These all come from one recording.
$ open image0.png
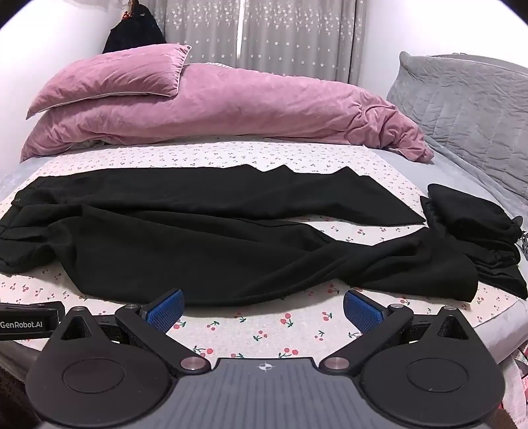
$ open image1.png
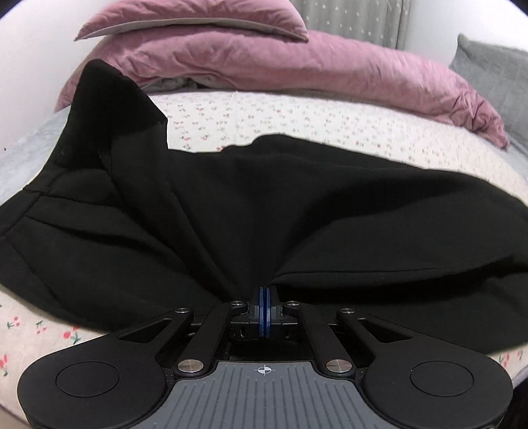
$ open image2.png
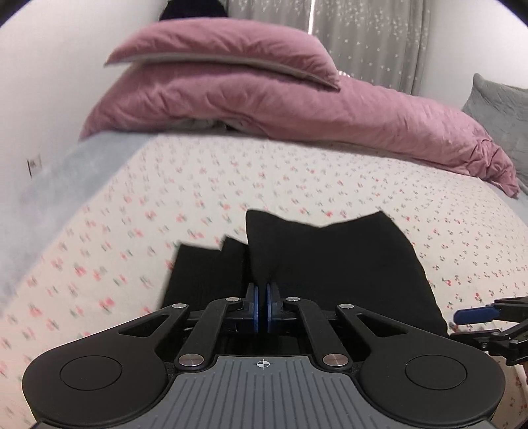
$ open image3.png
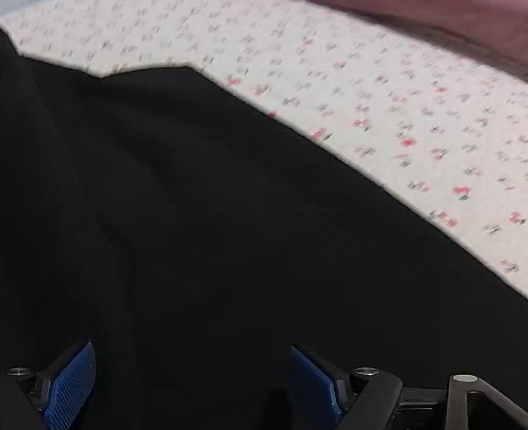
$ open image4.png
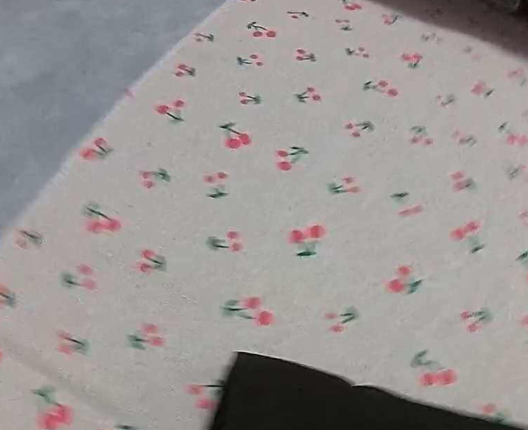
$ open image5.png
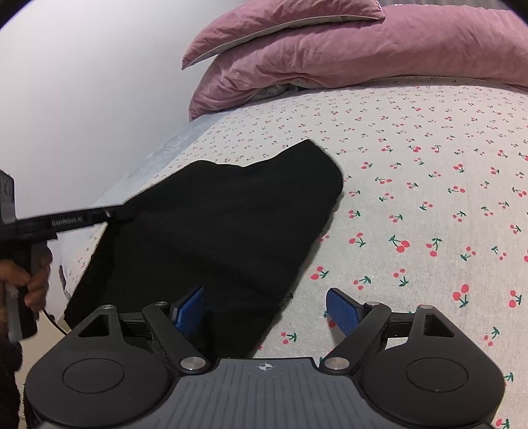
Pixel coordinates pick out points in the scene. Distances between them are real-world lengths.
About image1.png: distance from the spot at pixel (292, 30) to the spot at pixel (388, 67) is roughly 31cm
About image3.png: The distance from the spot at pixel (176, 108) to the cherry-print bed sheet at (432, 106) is 24cm.
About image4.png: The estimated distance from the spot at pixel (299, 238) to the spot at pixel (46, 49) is 20cm.
